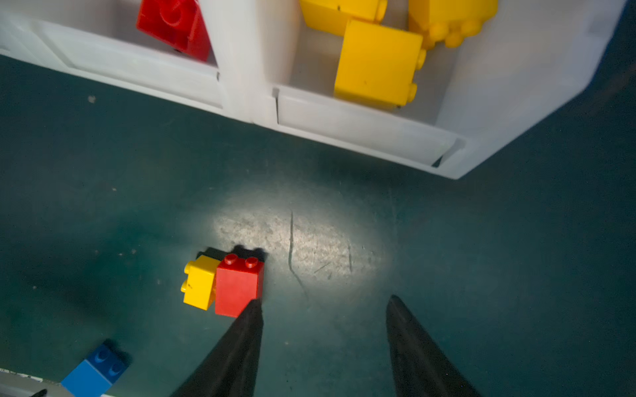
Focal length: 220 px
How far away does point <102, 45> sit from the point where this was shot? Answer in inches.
I'd estimate 4.4 inches.

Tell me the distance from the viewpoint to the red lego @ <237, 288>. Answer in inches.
I'd say 6.6 inches.

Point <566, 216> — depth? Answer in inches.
It's about 6.2 inches away.

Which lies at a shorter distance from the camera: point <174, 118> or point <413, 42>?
That would be point <413, 42>.

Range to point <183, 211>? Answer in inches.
Approximately 6.8 inches.

